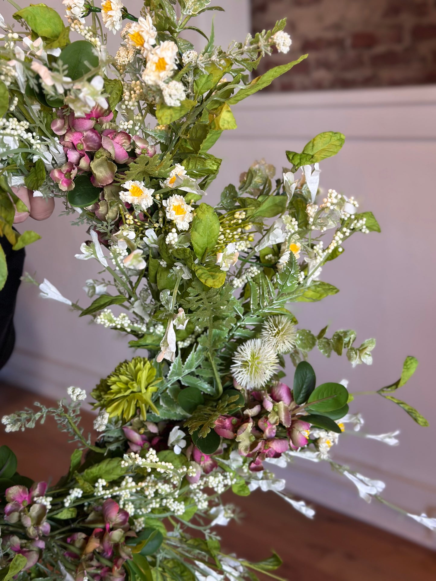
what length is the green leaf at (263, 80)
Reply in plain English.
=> Measured end to end, the green leaf at (263, 80) is approximately 74 mm.
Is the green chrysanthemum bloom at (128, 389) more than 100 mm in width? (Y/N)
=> N
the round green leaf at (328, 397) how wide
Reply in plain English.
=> The true width of the round green leaf at (328, 397) is 26 mm.
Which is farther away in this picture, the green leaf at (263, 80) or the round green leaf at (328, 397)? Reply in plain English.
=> Given the green leaf at (263, 80) and the round green leaf at (328, 397), the farther one from the lens is the round green leaf.
